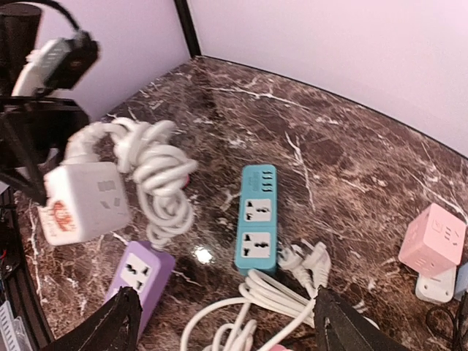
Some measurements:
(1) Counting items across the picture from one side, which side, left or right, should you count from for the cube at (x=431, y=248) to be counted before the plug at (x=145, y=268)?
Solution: right
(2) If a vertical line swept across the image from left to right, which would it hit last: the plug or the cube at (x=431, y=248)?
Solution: the cube
